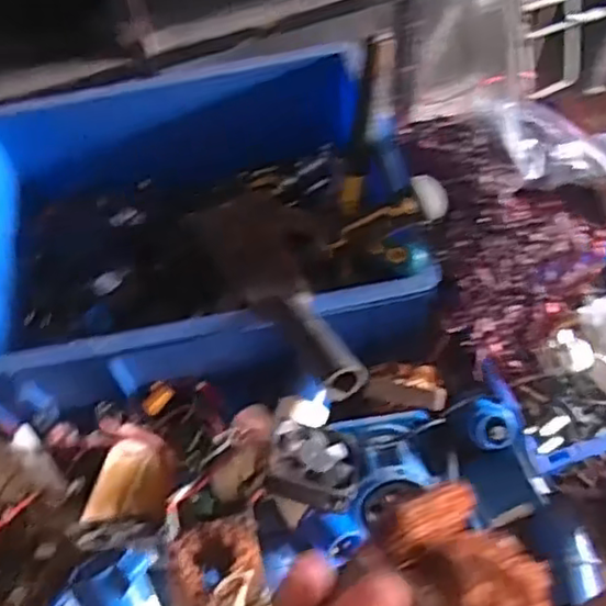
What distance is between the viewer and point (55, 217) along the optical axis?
0.919m

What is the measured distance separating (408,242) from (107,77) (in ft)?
1.530

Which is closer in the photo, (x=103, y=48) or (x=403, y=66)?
(x=103, y=48)

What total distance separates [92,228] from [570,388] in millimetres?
616

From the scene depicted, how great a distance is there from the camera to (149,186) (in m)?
0.968

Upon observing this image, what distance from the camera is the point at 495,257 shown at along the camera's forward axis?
71.3cm

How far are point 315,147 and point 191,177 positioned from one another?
17.5cm

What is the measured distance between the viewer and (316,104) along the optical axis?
37.09 inches

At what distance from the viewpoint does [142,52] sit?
882mm

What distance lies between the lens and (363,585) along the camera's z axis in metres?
0.187

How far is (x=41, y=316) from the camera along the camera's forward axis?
892 mm

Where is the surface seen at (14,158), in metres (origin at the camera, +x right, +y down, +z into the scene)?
(-0.361, -0.181, 0.883)

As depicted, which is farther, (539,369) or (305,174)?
(305,174)

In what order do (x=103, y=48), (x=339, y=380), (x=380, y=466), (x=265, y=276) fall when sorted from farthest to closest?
1. (x=103, y=48)
2. (x=265, y=276)
3. (x=380, y=466)
4. (x=339, y=380)

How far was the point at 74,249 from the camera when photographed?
927mm

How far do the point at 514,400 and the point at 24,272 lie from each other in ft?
1.966

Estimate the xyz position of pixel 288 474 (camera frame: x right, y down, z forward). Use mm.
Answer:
(-14, 156, 657)

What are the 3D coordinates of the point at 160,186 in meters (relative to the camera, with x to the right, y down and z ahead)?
(-0.195, -0.160, 0.972)

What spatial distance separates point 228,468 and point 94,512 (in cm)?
13.4

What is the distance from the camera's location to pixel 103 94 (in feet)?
2.990

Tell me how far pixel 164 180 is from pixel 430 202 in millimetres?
458

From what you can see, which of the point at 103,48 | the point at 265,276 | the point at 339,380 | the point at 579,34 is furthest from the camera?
the point at 579,34
